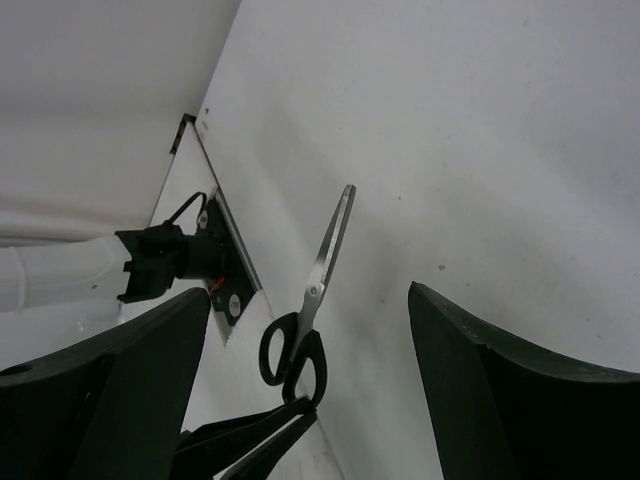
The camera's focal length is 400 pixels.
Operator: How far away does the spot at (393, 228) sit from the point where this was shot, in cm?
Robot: ~33.2 centimeters
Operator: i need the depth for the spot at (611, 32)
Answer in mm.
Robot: ~218 millimeters
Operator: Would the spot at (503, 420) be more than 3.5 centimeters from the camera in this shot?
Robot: Yes
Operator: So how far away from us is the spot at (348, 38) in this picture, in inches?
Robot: ~15.4 inches
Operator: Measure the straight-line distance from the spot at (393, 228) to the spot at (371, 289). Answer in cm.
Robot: ~5.8 centimeters
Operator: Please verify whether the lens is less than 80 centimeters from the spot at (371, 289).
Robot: Yes
